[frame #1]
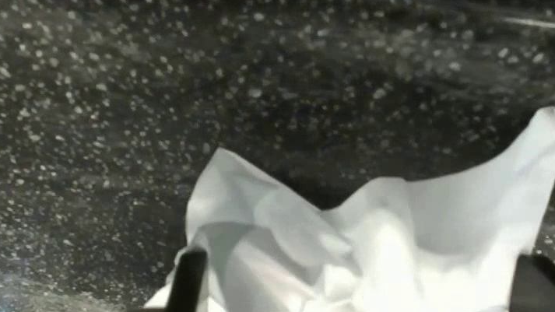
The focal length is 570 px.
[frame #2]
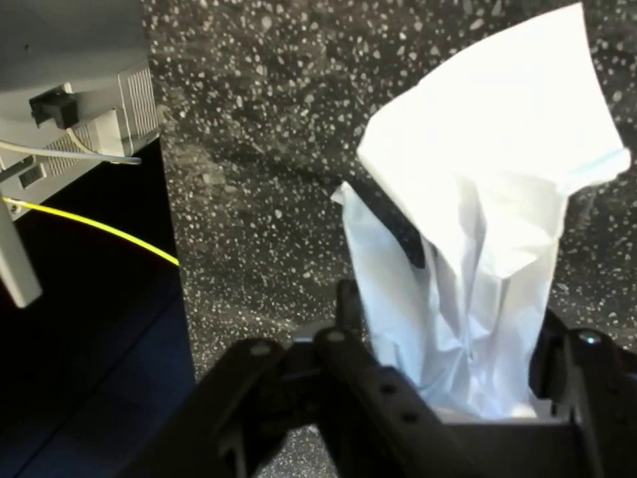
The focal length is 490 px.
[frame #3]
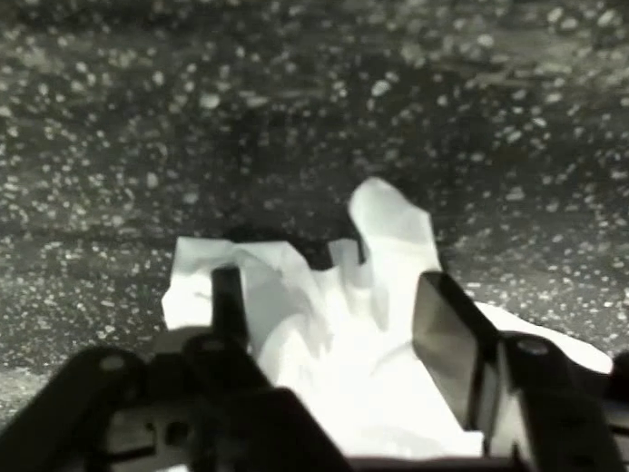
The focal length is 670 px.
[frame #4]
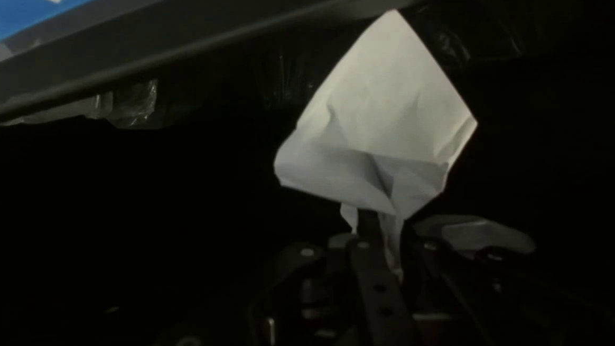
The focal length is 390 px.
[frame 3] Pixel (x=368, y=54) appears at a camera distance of 11.7cm.
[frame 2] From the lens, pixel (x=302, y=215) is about 20.1cm away.
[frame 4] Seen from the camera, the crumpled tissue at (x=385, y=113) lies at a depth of 14.4cm.
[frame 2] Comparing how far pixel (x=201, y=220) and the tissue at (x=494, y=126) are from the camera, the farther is pixel (x=201, y=220).
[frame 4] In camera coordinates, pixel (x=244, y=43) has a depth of 11.4cm.
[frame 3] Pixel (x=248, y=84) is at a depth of 12.2cm.
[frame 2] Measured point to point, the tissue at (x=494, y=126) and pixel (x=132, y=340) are 72.5cm apart.
